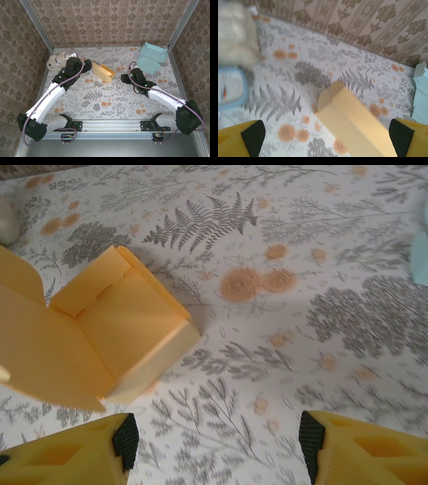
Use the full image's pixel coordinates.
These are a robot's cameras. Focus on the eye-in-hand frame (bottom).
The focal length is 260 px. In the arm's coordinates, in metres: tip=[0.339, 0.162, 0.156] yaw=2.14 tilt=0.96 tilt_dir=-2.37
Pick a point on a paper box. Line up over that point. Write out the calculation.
Paper box: pixel (100, 338)
Where the gripper would land: (266, 446)
Error right in the image ≈ -0.181 m
Error up in the image ≈ 0.120 m
Image right, in the arm's axes = (cos(yaw), sin(yaw)) = (cos(2.14), sin(2.14)) = (-0.539, 0.842)
Image up, in the arm's axes = (-sin(yaw), cos(yaw)) = (-0.842, -0.539)
Move = error right · image right + error up · image up = -0.181 · (-0.539, 0.842) + 0.120 · (-0.842, -0.539) = (-0.003, -0.217) m
Target = tip + move = (0.339, 0.162) + (-0.003, -0.217) = (0.336, -0.055) m
Length of the move = √((-0.003)² + (-0.217)²) = 0.217 m
Lined up to begin with (within 0.02 m)? 0.217 ≥ 0.02, so no
